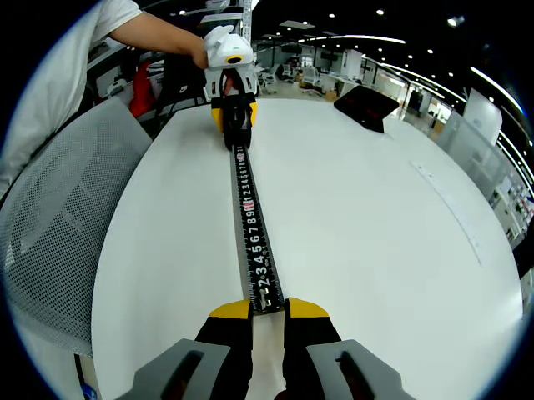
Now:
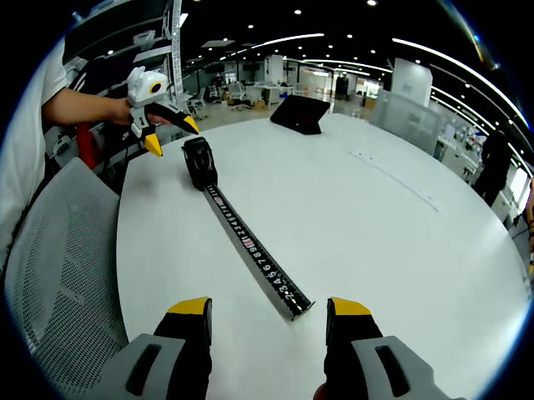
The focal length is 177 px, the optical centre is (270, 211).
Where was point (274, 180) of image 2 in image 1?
[316, 162]
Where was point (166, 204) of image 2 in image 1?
[190, 157]
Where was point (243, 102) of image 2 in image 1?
[315, 87]
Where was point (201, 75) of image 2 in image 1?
[277, 52]
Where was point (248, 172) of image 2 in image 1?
[289, 147]
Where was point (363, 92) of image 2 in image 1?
[434, 114]
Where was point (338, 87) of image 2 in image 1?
[411, 100]
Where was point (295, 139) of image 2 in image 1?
[355, 131]
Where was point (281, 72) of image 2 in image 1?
[358, 69]
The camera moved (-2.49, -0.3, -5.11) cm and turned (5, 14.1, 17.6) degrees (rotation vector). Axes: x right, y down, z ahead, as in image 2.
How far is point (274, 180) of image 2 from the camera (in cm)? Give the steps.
In image 1: (316, 162)
Lens distortion: small
Corrected for the turn = (316, 162) rotated by (-5, -14.1, -17.6) degrees = (258, 174)
Disparity in x = 258 − 274 = -16 px
Pixels from centre = 258 − 270 = -12 px
Depth = (focal length × move right − pixels from centre × move ahead) ÷ disparity = (177 × (-2.49) − (-12) × (-5.11)) ÷ (-16) = (-440.73 − 61.32) ÷ (-16) = -502.05 ÷ (-16) = 31.4 cm
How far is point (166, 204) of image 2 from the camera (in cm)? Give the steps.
In image 1: (190, 157)
Lens distortion: too large to triangulate
Estimated depth ≈ 27.6 cm
